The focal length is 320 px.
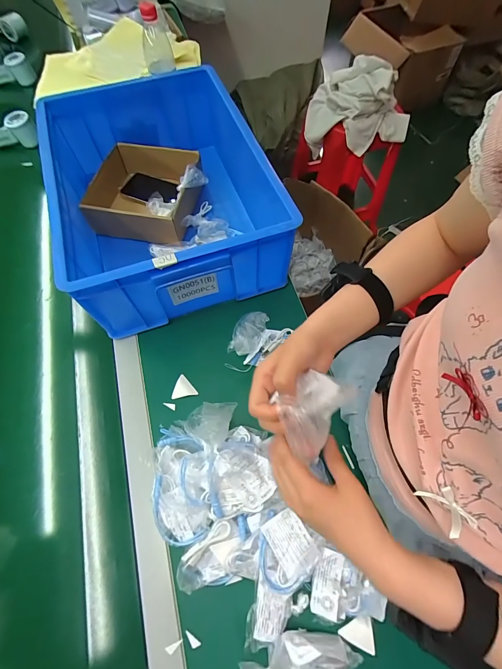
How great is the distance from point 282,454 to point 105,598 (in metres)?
0.891

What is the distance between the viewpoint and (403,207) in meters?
1.728

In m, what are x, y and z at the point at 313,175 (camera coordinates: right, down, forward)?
(0.327, -0.838, 1.668)

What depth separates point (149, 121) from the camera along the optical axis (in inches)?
26.84

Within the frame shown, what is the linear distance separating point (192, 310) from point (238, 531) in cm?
35.0

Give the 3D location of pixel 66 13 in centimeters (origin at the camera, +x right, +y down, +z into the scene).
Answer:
(-55.8, -97.0, 95.8)

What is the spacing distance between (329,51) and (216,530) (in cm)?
271.9

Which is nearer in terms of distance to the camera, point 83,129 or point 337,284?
point 337,284

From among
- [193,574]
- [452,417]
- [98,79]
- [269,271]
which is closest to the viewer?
[452,417]

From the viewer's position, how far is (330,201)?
129.9 centimetres

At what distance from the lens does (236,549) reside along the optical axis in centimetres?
40.5

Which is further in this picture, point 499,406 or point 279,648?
point 279,648

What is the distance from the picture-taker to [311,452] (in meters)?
0.291

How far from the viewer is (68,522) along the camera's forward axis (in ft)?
2.759

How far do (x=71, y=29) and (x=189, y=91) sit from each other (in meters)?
0.694

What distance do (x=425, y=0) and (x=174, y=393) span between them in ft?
8.009

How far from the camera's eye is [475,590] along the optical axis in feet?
0.806

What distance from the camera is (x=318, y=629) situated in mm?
375

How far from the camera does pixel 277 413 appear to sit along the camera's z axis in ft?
0.951

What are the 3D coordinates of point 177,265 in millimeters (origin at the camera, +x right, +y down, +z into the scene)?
(-100, -94, 431)

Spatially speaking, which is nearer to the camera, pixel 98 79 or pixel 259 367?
pixel 259 367

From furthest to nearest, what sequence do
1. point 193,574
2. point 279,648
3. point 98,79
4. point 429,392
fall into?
point 98,79 > point 193,574 > point 279,648 > point 429,392

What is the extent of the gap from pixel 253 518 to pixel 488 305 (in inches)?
14.78
